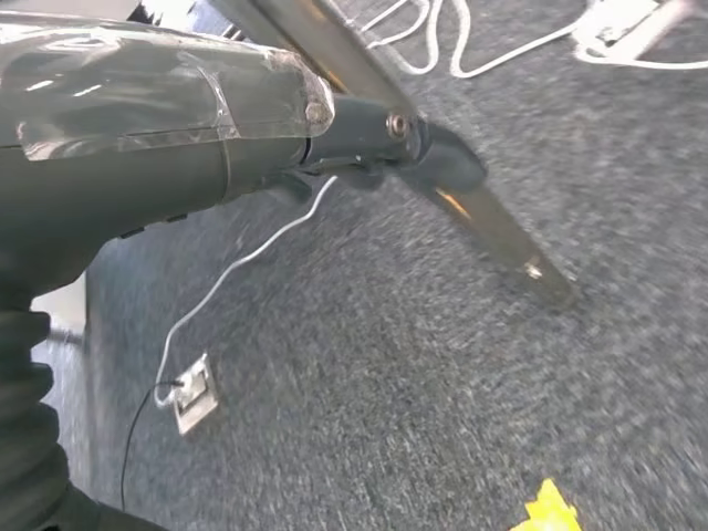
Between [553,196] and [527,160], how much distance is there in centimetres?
2.9

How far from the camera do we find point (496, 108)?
29.7cm

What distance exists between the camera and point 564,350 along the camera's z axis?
233 millimetres

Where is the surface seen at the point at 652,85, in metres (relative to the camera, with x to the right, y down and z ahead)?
(0.158, -0.096, 0.244)

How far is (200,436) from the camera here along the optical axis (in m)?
0.370

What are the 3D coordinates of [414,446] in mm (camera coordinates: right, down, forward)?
(34, 102, 265)

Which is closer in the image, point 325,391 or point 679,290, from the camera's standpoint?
point 679,290

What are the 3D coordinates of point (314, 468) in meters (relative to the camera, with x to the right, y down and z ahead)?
(-0.024, 0.128, 0.300)

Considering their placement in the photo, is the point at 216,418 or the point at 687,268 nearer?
the point at 687,268

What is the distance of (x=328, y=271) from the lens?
0.341 m

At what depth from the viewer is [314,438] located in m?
0.306

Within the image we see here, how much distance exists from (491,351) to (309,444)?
135 millimetres

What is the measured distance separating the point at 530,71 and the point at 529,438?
0.216 metres

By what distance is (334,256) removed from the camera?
1.123ft

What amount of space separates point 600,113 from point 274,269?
0.809 feet

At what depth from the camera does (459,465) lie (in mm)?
247

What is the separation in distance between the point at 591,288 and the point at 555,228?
38 mm

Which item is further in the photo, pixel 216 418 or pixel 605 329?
pixel 216 418

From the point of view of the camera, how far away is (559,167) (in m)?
0.262

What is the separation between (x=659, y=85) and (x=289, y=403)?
0.291m

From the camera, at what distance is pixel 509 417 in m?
0.239
